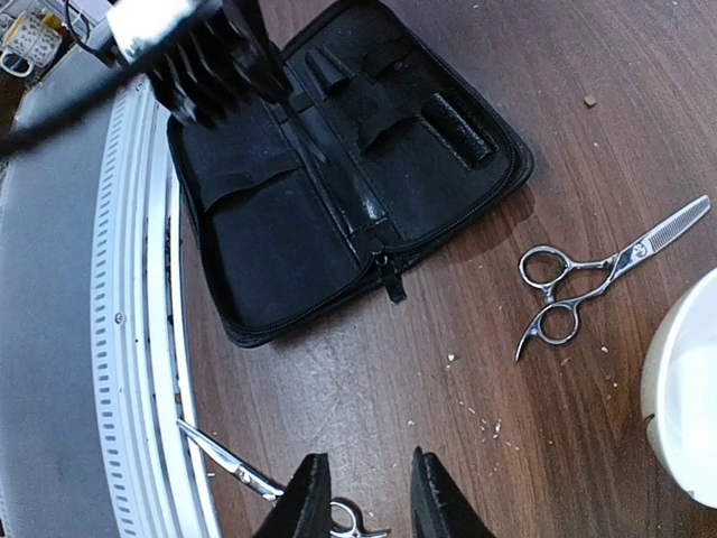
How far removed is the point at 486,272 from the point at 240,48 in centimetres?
17.2

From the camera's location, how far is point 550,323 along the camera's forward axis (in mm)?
195

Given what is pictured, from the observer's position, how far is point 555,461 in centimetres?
17.5

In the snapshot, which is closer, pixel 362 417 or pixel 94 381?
pixel 362 417

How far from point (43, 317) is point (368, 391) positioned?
39.3 cm

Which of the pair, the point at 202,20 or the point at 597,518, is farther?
the point at 597,518

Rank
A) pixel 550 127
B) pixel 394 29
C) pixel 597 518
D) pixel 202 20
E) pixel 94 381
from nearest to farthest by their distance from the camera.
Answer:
pixel 202 20 → pixel 597 518 → pixel 550 127 → pixel 394 29 → pixel 94 381

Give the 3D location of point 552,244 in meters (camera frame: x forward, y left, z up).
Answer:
(0.205, -0.111, 0.013)

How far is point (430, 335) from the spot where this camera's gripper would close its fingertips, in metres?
0.128

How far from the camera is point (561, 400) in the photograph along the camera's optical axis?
0.183 m

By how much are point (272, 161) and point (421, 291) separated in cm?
13.8

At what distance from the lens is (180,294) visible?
0.274 meters

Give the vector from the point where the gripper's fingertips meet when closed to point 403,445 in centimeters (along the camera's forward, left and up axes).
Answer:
(11.0, -2.1, -4.9)

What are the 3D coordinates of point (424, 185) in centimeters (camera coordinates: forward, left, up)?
(22.2, -3.6, 4.8)

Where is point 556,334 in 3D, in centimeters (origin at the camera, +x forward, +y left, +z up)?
(19.3, -10.8, -3.8)

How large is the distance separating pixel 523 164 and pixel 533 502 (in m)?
0.192

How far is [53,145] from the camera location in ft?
1.371

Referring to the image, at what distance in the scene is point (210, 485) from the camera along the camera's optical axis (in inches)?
9.03

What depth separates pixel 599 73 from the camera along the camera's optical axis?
218mm

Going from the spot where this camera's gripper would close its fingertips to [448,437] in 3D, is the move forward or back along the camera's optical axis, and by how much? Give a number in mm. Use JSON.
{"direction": "forward", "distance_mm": 104}

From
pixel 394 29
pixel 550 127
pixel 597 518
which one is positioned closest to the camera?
pixel 597 518

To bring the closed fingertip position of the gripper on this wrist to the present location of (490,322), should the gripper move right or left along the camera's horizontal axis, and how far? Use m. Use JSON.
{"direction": "right", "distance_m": 0.069}

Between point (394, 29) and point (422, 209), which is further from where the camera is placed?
point (394, 29)

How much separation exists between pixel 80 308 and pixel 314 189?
0.909ft

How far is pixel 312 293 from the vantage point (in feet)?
0.732

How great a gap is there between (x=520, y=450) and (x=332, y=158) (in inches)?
8.56

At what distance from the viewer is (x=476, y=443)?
19.1cm
